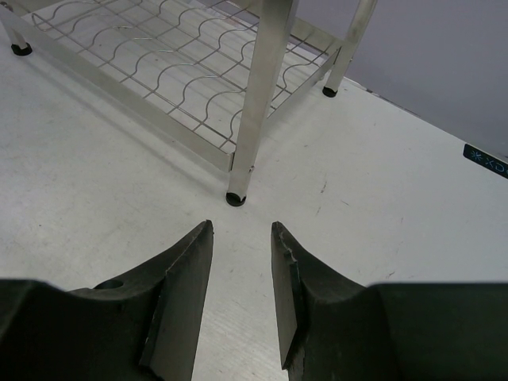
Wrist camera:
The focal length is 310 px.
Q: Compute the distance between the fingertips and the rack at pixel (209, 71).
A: around 39.6 centimeters
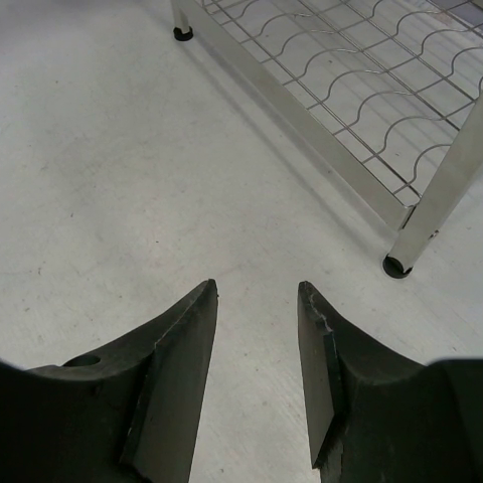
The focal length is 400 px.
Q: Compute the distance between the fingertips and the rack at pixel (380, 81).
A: around 37.8 centimeters
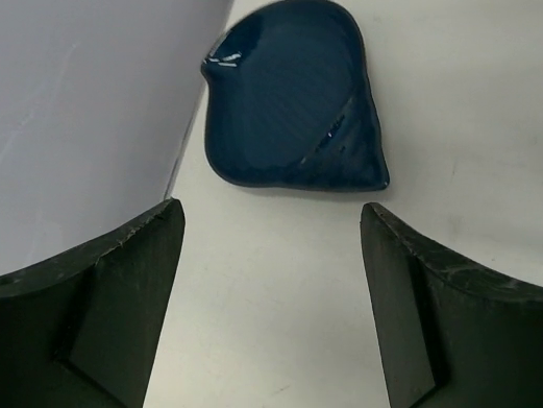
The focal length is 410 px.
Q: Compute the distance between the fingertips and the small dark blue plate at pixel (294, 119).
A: around 17.3 centimeters
